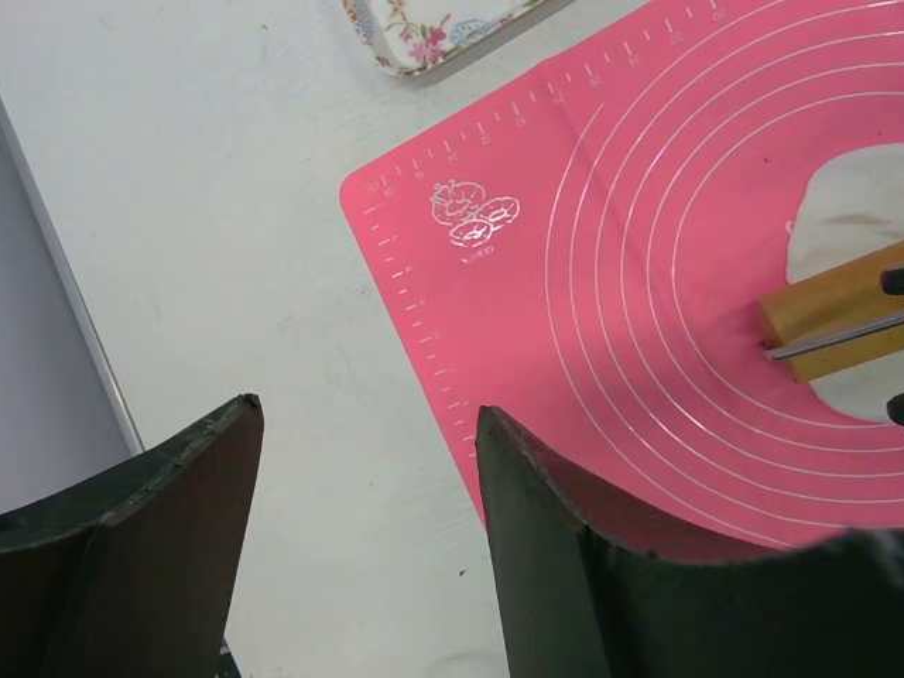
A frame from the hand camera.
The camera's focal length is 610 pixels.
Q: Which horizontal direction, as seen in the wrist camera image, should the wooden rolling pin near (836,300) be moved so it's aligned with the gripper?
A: Left
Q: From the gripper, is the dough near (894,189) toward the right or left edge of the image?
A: Right
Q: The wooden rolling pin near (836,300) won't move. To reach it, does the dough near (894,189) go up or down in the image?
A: Down
